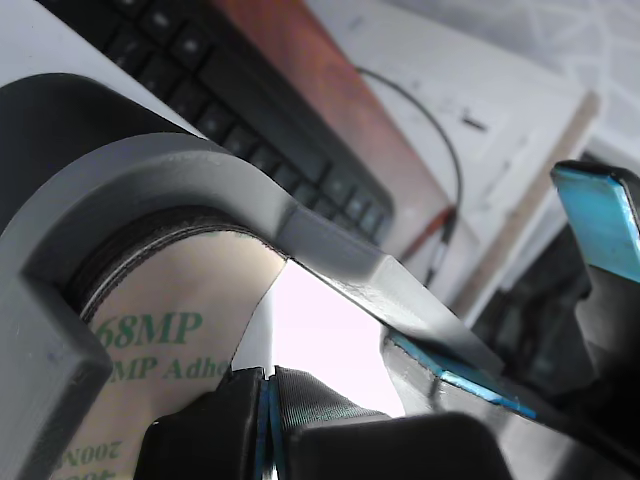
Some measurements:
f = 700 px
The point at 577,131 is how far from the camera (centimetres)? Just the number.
201.1
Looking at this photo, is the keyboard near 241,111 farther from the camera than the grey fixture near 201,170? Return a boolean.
True
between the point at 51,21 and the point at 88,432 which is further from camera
point at 51,21
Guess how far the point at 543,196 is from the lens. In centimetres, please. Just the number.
196.9
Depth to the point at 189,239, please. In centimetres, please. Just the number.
10.2
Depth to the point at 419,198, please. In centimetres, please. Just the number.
91.7
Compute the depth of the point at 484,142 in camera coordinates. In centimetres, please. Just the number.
199.9
